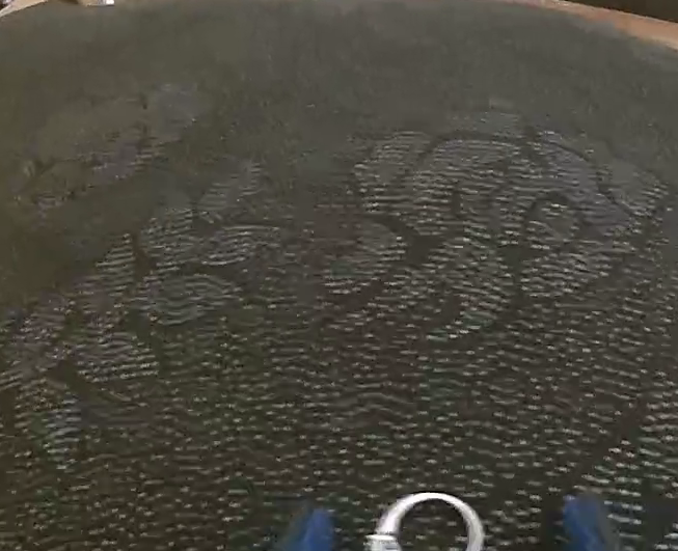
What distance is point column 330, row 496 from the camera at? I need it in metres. 0.129 m
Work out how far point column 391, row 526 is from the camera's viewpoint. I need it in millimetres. 122 mm
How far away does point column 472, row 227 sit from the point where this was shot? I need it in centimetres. 17.9 cm
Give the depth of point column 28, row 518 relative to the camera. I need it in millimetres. 135 mm
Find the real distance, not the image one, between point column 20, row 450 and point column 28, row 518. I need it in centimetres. 2.0 cm
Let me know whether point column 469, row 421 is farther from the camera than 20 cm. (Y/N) N
